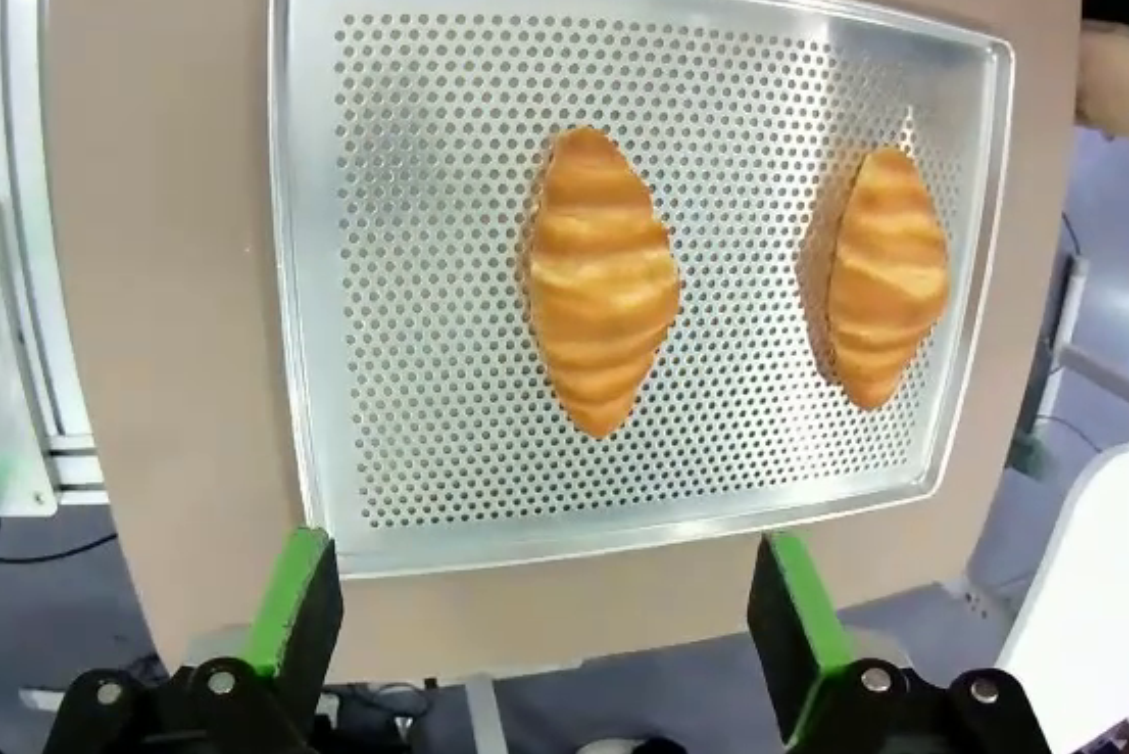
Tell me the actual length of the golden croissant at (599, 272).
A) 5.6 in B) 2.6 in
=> A
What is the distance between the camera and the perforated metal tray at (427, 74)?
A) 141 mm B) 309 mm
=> B
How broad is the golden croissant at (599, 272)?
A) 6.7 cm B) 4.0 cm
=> A
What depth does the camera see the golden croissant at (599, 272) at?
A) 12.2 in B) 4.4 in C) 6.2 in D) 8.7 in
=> A
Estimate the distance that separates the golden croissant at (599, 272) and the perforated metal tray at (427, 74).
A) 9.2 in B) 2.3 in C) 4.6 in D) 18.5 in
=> C
